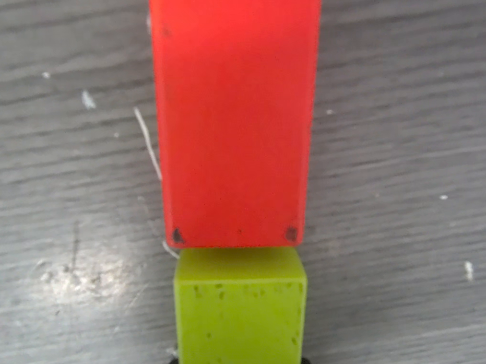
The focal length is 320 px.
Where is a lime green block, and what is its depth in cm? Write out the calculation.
Position in the image: (239, 288)
Edges: (180, 362), (300, 360)
Span in the image = sqrt((300 - 180)^2 + (362 - 360)^2) = 120 px
Physical span: about 2.8 cm
Distance = focal length * physical span / span in the image = 320 * 2.8 / 120 = 7.5 cm
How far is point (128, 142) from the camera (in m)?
0.074
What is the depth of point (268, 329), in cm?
7.3
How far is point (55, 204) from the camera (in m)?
0.078
